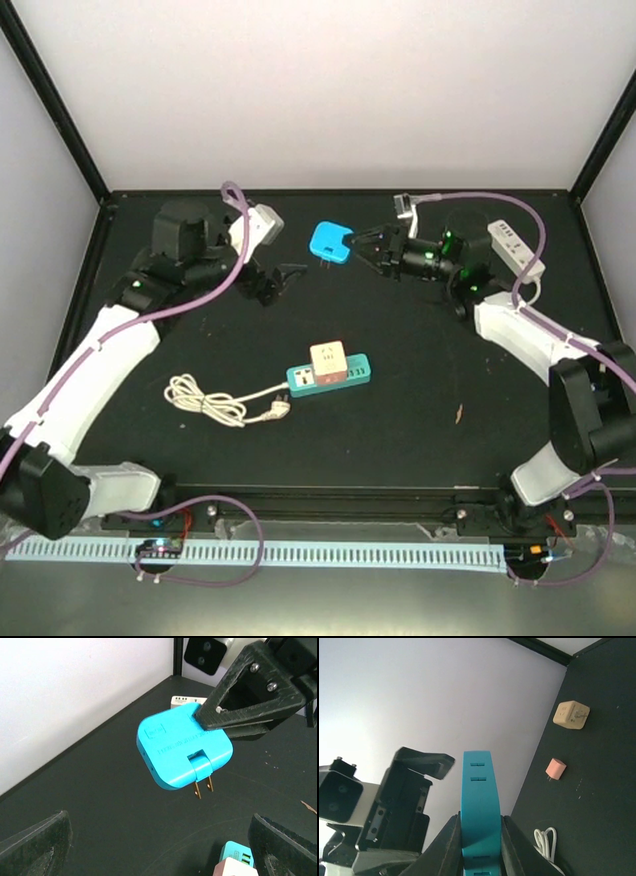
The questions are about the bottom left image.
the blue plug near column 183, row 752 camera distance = 0.140 meters
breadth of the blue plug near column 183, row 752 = 0.055 meters
